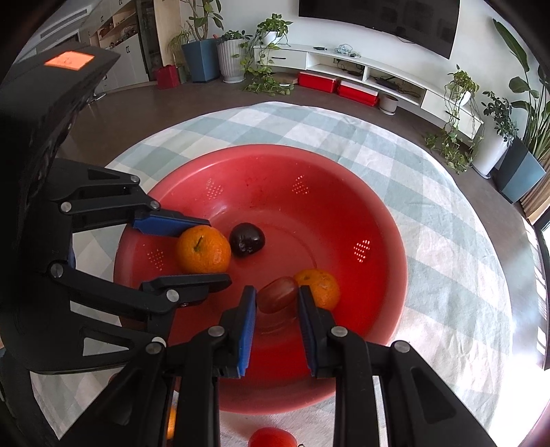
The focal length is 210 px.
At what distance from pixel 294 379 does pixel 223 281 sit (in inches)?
2.86

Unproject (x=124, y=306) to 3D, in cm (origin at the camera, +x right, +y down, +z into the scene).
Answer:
(-6.8, 3.0, 7.3)

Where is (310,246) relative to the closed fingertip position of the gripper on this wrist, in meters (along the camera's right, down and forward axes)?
(0.030, -0.030, 0.054)

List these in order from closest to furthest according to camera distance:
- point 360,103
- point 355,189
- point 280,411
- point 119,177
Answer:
point 280,411 → point 119,177 → point 355,189 → point 360,103

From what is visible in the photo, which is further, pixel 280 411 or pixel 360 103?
pixel 360 103

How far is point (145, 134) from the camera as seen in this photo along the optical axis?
4.123 ft

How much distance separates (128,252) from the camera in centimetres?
11.7

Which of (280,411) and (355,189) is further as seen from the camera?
(355,189)

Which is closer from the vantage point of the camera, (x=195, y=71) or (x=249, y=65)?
(x=249, y=65)

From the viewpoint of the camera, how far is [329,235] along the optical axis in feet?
0.585

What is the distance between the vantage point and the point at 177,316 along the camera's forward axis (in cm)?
13.1

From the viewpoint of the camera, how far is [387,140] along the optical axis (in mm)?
294

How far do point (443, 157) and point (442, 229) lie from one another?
151.4 centimetres

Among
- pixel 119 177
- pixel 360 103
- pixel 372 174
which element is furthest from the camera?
pixel 360 103

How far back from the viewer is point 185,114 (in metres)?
1.363

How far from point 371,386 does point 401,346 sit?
0.024 metres

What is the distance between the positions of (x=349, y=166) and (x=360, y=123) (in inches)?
5.70

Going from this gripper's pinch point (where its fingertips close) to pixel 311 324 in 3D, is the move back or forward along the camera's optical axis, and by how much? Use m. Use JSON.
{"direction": "back", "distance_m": 0.044}

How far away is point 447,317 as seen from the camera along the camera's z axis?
0.145 m

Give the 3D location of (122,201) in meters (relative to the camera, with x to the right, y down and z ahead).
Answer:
(-0.093, -0.023, 0.102)

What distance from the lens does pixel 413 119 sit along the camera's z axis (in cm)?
141.4

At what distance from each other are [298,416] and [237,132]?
13.61 inches

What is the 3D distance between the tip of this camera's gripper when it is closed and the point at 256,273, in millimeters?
46

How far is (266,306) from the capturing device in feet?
0.386

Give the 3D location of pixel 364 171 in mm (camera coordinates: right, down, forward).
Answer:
(115, -87, 246)

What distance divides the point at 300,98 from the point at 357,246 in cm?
172.8

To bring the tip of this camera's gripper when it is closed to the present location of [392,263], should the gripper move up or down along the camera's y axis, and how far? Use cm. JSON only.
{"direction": "up", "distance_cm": 2.0}
